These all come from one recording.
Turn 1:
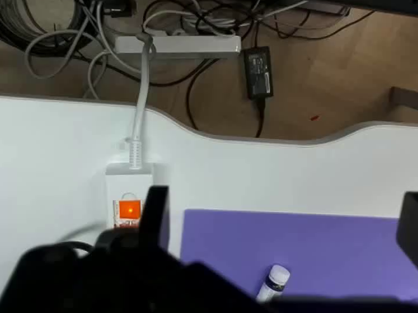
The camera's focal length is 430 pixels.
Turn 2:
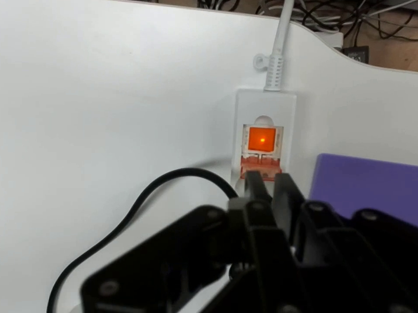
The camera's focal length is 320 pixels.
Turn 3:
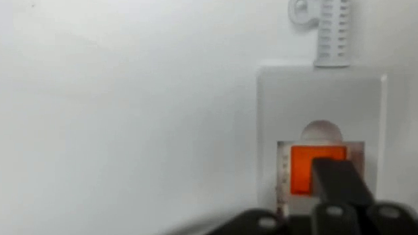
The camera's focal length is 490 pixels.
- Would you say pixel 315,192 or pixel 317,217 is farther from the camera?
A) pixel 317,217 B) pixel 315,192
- B
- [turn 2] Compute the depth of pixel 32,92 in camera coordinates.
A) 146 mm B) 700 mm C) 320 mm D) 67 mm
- C
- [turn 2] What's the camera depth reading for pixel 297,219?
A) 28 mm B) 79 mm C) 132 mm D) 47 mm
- C
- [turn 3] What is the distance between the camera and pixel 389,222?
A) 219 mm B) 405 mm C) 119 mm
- C
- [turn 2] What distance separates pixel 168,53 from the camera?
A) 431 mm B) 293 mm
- B
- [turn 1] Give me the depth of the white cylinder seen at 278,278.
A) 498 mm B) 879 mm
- A
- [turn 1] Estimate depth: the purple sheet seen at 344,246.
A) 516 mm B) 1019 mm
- A
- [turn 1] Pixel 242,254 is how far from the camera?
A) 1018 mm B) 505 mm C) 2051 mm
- B
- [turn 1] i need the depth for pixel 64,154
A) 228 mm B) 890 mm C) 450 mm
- C
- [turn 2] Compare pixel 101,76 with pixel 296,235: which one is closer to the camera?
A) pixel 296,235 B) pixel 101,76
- A
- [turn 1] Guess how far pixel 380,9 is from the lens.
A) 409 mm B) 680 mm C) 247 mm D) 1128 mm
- A
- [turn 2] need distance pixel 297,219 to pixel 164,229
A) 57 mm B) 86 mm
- A
